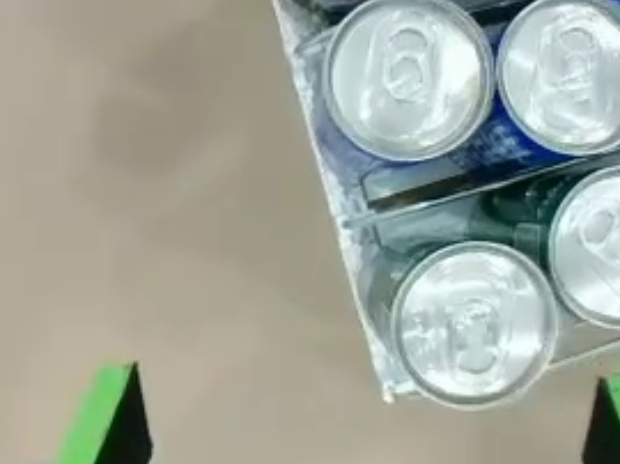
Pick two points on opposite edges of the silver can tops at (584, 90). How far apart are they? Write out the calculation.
True size ≈ 5.0 cm
Edge pixels: (533, 5), (616, 143)
Size in the image = √((616 − 533)² + (143 − 5)²) = 161 px
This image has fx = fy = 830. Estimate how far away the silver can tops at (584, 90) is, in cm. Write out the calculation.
Depth = focal length × true size / size in the image = 830 × 5.0 / 161 = 25.8 cm
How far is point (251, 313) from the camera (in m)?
0.380
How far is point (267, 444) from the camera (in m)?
0.376
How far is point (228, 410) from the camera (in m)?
0.376
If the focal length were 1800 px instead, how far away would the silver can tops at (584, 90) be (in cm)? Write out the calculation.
Depth = focal length × true size / size in the image = 1800 × 5.0 / 161 = 55.9 cm
